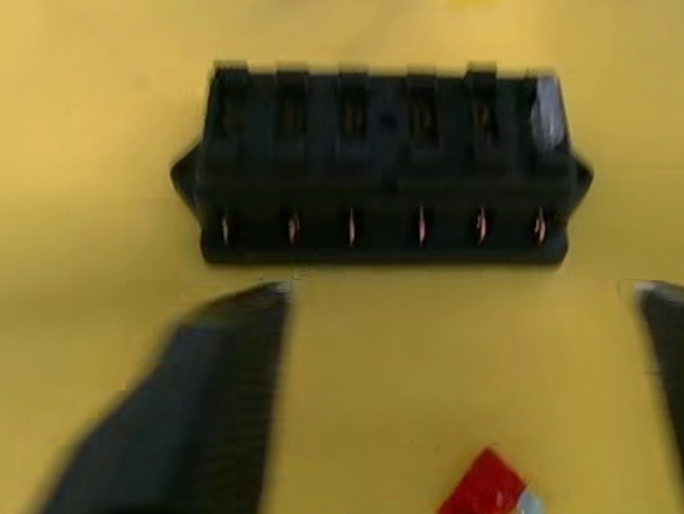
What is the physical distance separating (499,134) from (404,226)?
33 mm

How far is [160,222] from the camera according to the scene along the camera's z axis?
0.191 m

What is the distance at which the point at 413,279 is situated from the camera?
187 millimetres

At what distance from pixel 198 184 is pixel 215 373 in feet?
0.338

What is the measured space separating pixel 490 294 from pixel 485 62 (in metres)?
0.080

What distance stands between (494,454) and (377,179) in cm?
7.1

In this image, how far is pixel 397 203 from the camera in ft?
0.551

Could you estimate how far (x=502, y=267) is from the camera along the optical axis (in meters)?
0.188

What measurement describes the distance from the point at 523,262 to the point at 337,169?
2.22 inches

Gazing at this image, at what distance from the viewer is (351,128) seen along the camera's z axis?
0.171 metres

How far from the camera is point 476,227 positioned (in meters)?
0.174

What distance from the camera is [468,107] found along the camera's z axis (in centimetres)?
17.3

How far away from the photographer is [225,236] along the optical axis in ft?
0.576

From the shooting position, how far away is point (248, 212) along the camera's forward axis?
0.172m

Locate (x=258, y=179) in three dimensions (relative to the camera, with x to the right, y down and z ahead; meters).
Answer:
(-0.019, -0.018, 0.163)

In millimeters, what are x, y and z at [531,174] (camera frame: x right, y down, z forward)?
(47, -20, 163)

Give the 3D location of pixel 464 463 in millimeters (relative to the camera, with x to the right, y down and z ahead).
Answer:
(30, 49, 161)

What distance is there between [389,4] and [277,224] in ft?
0.325
